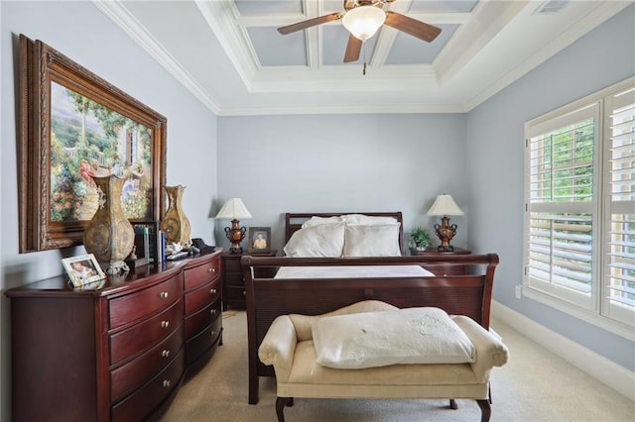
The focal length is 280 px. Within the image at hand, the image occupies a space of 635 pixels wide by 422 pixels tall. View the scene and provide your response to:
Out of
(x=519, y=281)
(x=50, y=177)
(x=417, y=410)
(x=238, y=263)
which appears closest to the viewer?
(x=50, y=177)

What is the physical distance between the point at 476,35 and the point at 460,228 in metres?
2.50

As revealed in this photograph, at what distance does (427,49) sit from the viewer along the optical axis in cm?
303

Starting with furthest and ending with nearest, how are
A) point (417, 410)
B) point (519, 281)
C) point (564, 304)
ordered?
point (519, 281)
point (564, 304)
point (417, 410)

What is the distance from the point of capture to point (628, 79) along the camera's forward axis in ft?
6.45

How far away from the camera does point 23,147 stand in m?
1.39

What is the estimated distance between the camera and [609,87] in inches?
82.2

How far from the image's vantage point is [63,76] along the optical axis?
160 cm

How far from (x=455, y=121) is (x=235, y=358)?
4.19m

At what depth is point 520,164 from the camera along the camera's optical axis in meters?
3.06

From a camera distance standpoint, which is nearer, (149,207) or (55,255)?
(55,255)

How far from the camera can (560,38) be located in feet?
8.04

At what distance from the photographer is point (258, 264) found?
1.82m

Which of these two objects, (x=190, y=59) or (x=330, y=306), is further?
(x=190, y=59)

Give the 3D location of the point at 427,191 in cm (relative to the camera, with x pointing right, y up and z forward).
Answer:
(162, 29, 413)

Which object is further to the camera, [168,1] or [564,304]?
[564,304]

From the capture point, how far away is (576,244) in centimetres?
237

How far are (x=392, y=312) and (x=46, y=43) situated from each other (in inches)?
97.7

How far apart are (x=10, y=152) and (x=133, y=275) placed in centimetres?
84

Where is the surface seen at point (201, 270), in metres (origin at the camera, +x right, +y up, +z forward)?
(-0.95, -0.50, 2.30)

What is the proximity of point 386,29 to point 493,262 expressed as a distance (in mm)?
2281

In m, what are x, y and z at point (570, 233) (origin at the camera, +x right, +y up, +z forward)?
(2.21, -0.20, 2.44)

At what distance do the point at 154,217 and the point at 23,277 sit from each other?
44.9 inches
